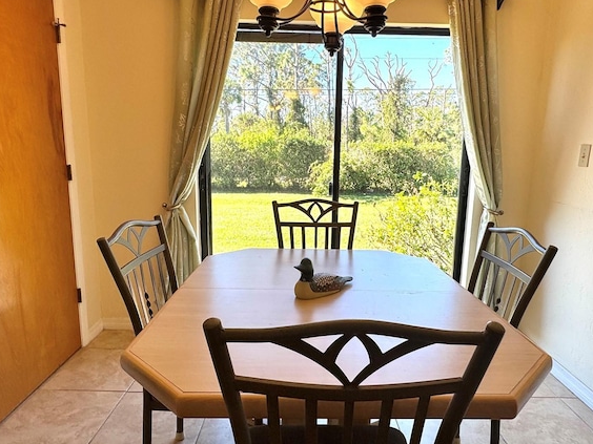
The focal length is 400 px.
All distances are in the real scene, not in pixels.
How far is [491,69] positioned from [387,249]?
4.43 ft

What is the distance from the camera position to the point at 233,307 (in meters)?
1.31

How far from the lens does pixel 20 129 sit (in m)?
2.01

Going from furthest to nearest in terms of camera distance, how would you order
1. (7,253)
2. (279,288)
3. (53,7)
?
(53,7), (7,253), (279,288)

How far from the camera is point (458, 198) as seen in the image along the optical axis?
2830mm

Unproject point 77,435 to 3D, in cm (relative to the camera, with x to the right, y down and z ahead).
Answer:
(-97, 95, 182)

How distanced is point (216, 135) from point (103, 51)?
835 mm

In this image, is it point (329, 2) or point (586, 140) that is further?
point (586, 140)

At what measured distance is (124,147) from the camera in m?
2.66

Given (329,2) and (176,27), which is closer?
(329,2)

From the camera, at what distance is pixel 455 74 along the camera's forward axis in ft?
8.16

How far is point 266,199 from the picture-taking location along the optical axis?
2874 millimetres

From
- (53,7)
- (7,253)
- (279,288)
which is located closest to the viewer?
(279,288)

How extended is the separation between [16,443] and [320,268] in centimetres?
151

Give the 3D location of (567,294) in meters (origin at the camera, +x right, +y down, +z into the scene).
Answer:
(1.57, 0.42, 2.28)

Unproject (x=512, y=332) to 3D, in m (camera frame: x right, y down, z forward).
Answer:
(0.63, 0.32, 1.14)

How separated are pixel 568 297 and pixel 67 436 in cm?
267

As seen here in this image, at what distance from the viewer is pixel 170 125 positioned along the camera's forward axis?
2.63 meters

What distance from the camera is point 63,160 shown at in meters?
2.39

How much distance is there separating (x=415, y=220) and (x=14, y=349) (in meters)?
2.49

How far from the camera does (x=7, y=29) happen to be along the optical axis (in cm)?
193

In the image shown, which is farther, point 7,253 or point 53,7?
point 53,7

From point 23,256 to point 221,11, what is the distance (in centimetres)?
173
